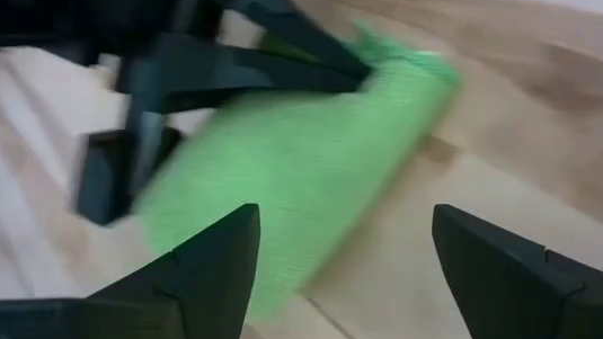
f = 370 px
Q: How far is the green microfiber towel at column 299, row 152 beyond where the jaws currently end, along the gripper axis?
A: Something like 29 mm.
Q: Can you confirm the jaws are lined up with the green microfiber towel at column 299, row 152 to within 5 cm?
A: Yes
